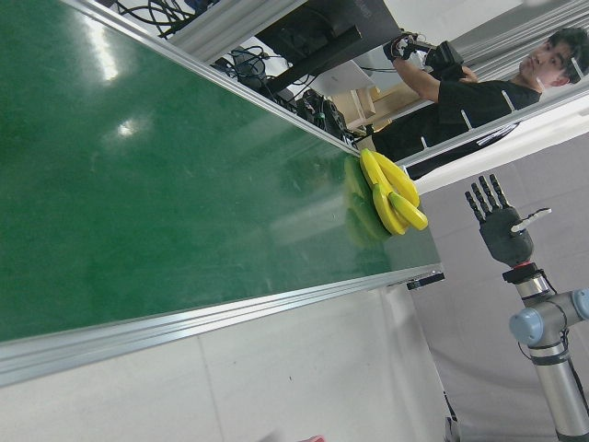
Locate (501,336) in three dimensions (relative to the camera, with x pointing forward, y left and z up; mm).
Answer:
(1540, -746, -421)

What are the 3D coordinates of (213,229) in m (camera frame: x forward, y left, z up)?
(0.389, 0.075, -0.008)

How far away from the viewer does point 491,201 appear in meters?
1.152

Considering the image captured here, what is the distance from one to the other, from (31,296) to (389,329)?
122.0 cm

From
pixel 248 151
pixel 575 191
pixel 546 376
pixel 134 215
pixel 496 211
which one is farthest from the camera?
pixel 575 191

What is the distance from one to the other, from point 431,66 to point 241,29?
59.25 inches

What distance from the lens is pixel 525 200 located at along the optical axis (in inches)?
58.25

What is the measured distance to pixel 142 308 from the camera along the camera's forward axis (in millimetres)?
288

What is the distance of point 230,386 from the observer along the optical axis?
24.93 inches

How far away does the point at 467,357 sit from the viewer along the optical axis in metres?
1.595

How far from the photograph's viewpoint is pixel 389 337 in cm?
130.1

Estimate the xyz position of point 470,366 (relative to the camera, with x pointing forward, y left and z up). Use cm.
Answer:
(158.8, -65.5, -54.5)

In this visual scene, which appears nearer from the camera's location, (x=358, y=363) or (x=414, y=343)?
(x=358, y=363)

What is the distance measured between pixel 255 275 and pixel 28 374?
228 mm

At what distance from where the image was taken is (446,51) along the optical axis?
5.895 ft

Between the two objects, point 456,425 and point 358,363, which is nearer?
point 358,363

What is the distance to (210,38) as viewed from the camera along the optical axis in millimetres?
599

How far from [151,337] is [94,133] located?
151 millimetres

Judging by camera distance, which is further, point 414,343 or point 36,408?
point 414,343

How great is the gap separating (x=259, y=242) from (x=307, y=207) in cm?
16.1

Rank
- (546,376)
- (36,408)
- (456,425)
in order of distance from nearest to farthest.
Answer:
(36,408)
(546,376)
(456,425)

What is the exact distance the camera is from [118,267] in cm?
28.3

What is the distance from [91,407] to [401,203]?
26.96 inches
